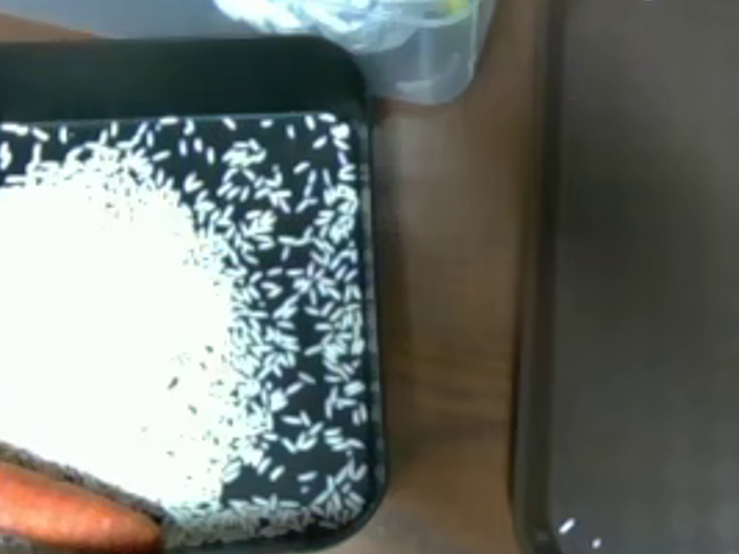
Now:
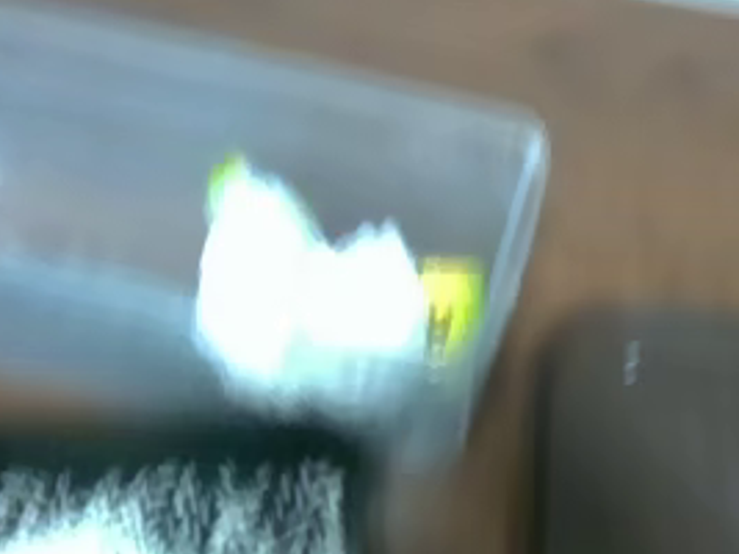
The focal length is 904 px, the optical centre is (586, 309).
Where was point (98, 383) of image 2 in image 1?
[80, 15]
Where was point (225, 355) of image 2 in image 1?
out of view
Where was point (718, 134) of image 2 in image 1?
out of view
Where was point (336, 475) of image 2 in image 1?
[338, 112]
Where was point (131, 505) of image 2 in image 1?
[134, 142]
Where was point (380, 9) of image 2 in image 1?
out of view
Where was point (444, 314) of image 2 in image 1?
out of view
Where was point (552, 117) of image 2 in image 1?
out of view
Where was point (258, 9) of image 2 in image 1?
out of view
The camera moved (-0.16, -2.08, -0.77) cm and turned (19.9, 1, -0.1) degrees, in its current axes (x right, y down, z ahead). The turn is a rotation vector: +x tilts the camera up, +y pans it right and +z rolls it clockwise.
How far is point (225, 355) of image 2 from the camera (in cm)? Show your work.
Same point in image 1: out of view, so can't triangulate
Estimated depth ≈ 35.2 cm
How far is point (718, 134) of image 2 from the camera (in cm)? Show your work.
Same point in image 1: out of view, so can't triangulate
Estimated depth ≈ 55.4 cm
